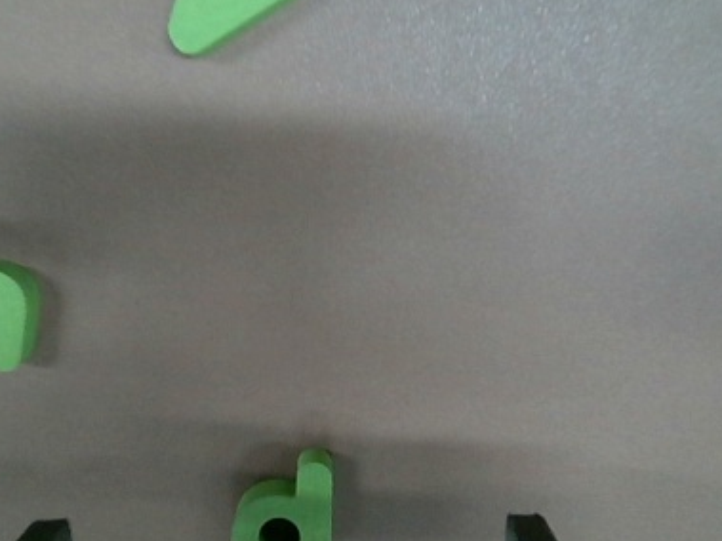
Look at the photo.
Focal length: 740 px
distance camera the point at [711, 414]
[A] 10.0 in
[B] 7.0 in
B

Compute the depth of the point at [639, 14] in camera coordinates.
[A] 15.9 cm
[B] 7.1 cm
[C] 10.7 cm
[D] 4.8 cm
A

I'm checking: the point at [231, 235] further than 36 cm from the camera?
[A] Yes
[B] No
B

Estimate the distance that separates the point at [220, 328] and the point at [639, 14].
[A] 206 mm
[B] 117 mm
B

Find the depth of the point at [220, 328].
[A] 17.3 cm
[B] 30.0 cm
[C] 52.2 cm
A

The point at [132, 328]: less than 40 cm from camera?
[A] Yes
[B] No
A

